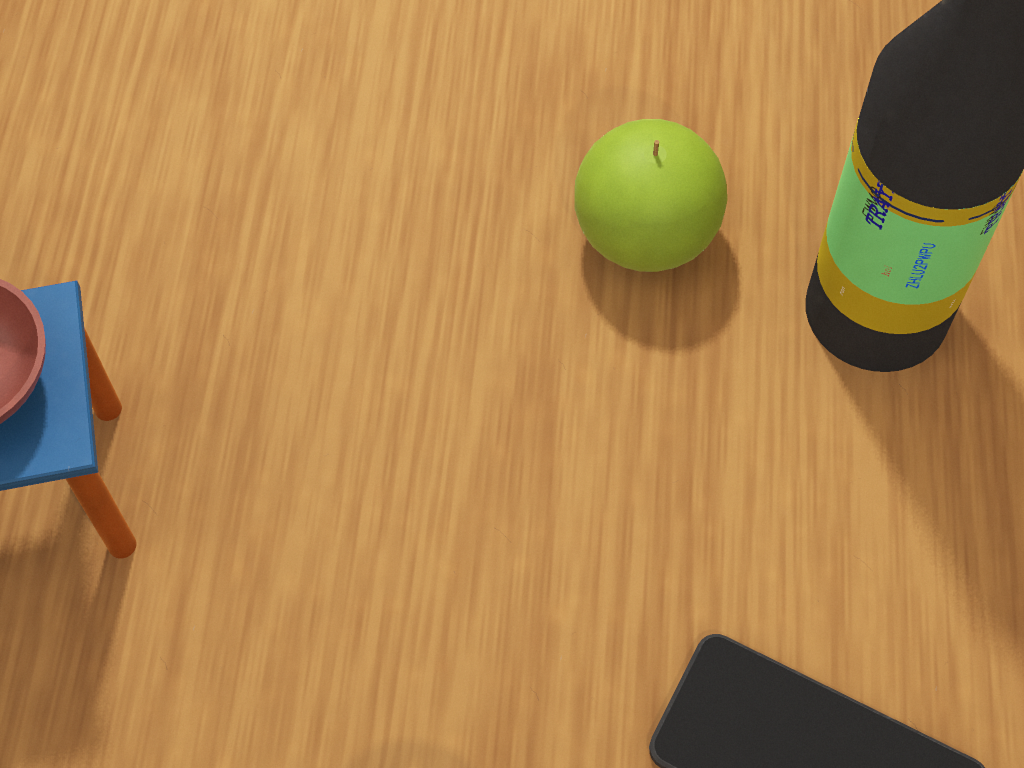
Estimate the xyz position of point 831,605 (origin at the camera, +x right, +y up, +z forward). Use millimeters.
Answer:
(154, -107, 781)

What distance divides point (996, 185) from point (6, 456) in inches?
17.47

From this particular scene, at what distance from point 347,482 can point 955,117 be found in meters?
0.342

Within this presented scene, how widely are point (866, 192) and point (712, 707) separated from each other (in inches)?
9.69

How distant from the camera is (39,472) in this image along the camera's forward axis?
0.697 m

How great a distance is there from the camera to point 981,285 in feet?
2.835

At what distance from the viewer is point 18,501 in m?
0.809

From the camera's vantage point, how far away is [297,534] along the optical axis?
0.800m

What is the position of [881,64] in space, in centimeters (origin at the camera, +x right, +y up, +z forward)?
(15.8, 13.7, 69.2)

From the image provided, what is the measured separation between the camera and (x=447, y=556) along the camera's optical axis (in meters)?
0.794

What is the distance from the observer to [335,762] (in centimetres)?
74.7

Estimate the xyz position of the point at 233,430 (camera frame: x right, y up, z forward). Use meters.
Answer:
(-0.142, -0.024, 0.827)

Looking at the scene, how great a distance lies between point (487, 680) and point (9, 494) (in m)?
0.259

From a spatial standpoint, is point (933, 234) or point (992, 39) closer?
point (992, 39)

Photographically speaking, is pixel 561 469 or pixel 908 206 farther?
pixel 561 469

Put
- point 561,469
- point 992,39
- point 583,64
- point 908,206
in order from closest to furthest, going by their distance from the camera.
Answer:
1. point 992,39
2. point 908,206
3. point 561,469
4. point 583,64

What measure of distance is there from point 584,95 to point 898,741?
400 millimetres

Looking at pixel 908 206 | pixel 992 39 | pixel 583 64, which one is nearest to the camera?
pixel 992 39

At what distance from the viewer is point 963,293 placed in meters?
0.796

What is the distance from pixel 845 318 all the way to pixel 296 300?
0.287 m

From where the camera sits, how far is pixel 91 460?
700mm

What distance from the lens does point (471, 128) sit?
0.915m
